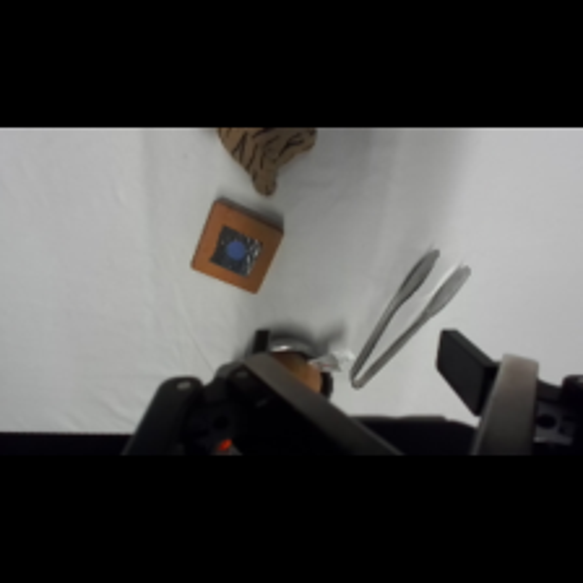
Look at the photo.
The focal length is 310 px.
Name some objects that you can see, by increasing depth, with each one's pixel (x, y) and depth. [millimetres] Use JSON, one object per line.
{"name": "tiger plush toy", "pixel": [261, 152], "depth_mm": 307}
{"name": "orange square box", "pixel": [225, 212], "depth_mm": 370}
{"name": "metal tongs", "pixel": [422, 269], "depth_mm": 445}

